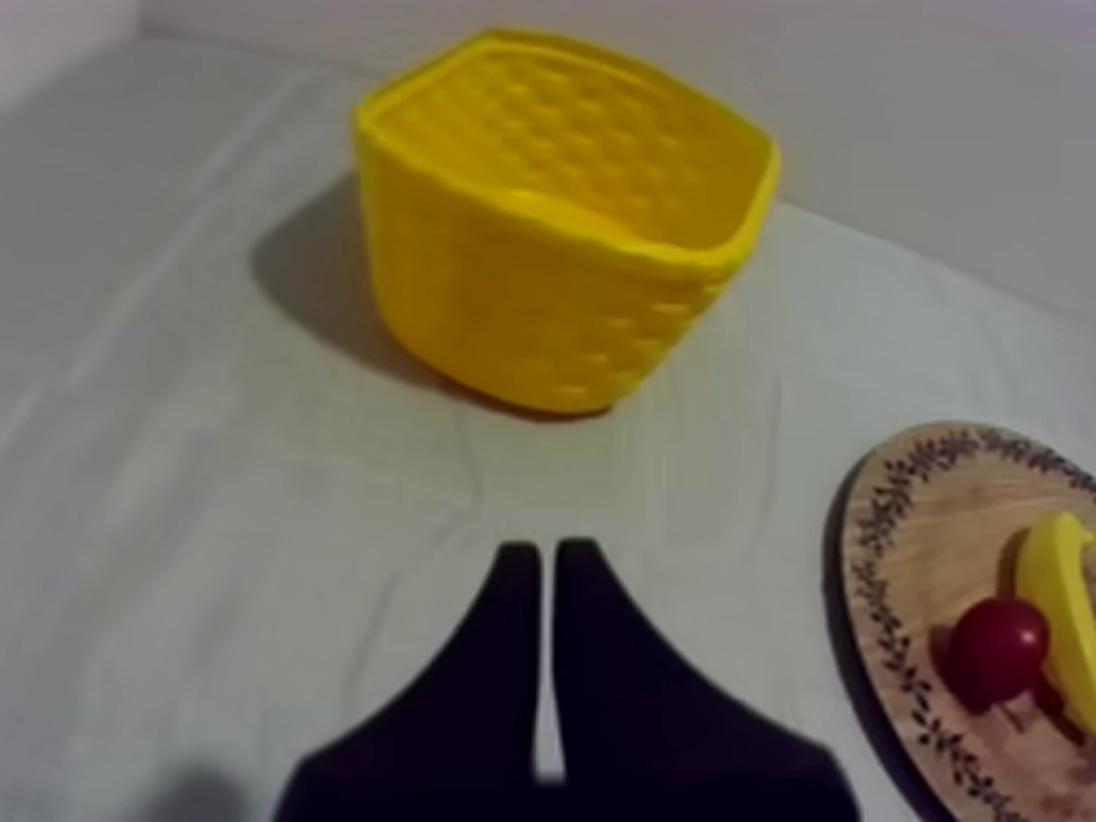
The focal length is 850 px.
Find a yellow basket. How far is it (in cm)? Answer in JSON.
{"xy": [569, 180], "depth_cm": 54.9}
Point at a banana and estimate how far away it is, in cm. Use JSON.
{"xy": [1048, 562], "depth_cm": 39.0}
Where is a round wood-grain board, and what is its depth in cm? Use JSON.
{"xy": [957, 484], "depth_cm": 45.0}
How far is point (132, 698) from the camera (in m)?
0.264
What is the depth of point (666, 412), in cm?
45.7
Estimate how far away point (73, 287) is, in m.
0.401
